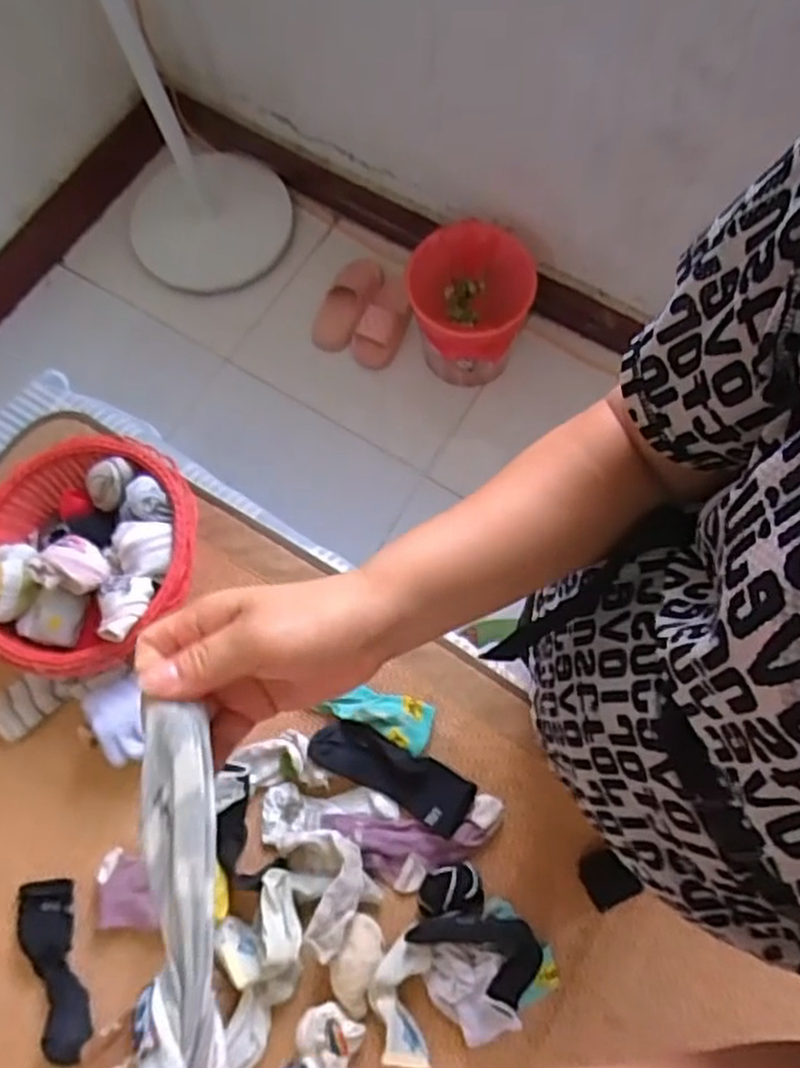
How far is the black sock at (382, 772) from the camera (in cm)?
83.5
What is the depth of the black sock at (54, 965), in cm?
80.3
